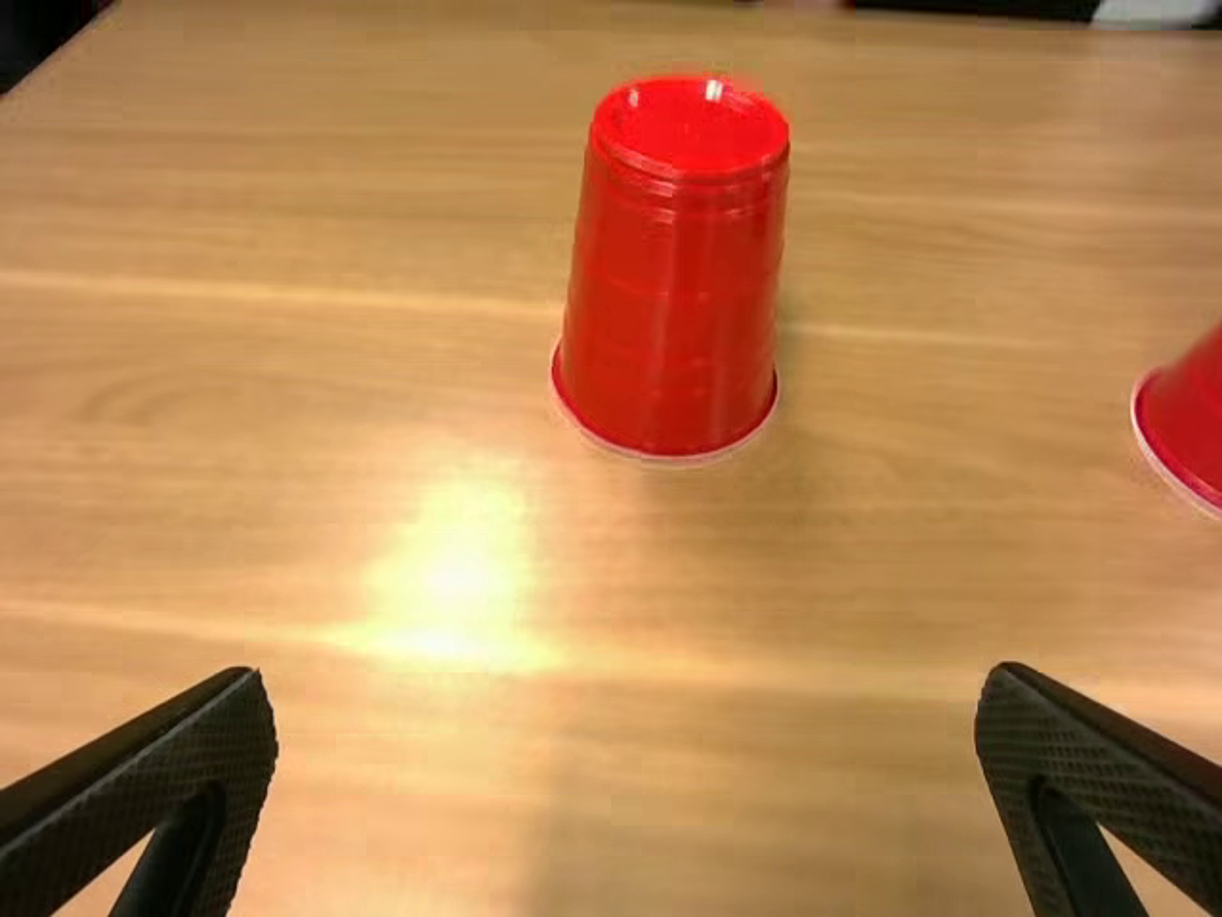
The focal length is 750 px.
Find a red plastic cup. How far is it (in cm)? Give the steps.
Pixel: (663, 371)
Edges: (660, 456), (680, 76)
Apparent span = √((680 − 660)² + (456 − 76)²) = 381 px
Real span ≈ 13.4 cm
Depth = focal length × real span ÷ apparent span = 750 × 13.4 ÷ 381 = 26.4 cm
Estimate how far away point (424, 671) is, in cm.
24.1
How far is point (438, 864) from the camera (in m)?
0.21
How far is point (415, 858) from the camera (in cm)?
20.8
